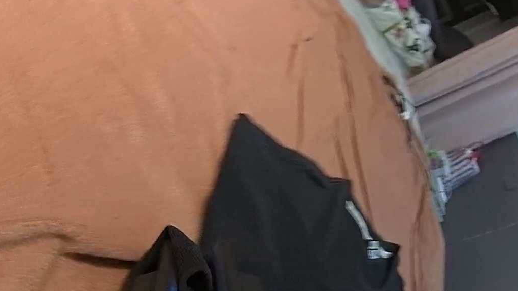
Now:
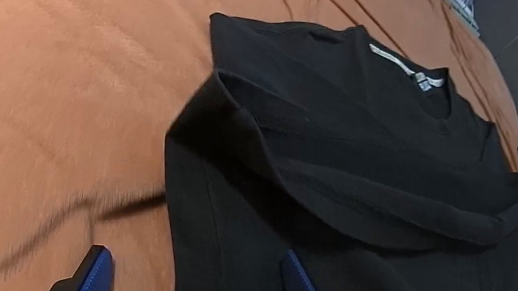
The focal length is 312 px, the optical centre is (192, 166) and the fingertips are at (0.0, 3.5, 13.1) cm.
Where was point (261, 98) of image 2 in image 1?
[243, 217]
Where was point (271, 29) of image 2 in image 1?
[279, 152]
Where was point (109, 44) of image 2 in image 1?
[147, 91]
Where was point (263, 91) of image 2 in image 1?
[247, 209]
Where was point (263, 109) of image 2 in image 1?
[241, 229]
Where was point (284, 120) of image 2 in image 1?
[252, 246]
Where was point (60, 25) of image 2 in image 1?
[115, 42]
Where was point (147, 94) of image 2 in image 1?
[156, 160]
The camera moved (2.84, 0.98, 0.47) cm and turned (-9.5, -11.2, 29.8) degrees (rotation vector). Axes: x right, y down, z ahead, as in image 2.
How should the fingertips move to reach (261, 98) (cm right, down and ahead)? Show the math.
Same point in image 1: (243, 217)
Lens distortion: small
Corrected for the turn = (243, 217) rotated by (9.5, 11.2, -29.8) degrees = (312, 119)
Shift in x = 312 − 261 = 51 px
Pixels from centre = 312 − 192 = 120 px
Depth = (focal length × move right − pixels from centre × move ahead) ÷ shift = (312 × 2.84 − 120 × 0.47) ÷ 51 = (886.08 − 56.4) ÷ 51 = 829.68 ÷ 51 = 16.3 cm
Right of the camera ≈ 3.7 cm
Down from the camera ≈ -3.7 cm
From the fingertips = (right, down, depth) − fingertips = (3.7, -3.7, 16.3) − (0.0, 3.5, 13.1) = (3.7, -7.2, 3.2) cm
If I closed now, would that point be between the fingertips? no
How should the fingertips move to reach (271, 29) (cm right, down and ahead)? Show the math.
Same point in image 1: (279, 152)
Lens distortion: too large to triangulate
Depth ≈ 21.1 cm
Right of the camera ≈ 5.9 cm
Down from the camera ≈ -10.2 cm
From the fingertips = (right, down, depth) − fingertips = (5.9, -10.2, 21.1) − (0.0, 3.5, 13.1) = (5.9, -13.7, 8.0) cm
If I closed now, would that point be between the fingertips? no
